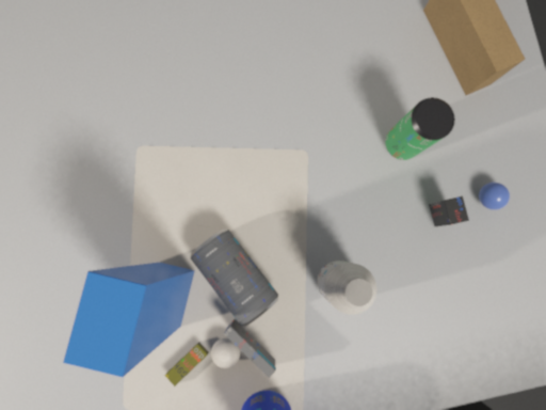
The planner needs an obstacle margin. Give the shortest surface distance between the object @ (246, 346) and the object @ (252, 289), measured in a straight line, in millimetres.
6

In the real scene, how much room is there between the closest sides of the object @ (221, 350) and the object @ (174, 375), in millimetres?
6

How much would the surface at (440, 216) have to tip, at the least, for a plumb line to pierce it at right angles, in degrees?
90

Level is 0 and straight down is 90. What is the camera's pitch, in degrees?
85

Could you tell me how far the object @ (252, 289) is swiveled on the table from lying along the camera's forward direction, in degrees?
40

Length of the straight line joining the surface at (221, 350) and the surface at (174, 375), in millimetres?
79

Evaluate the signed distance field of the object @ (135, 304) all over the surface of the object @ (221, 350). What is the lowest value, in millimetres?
54

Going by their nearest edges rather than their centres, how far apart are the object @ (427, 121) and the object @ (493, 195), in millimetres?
102

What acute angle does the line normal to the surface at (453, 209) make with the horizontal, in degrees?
89

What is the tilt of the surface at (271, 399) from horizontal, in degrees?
90

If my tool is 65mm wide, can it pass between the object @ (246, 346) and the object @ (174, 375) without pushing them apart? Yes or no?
No.

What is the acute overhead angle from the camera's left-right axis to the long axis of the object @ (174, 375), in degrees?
43

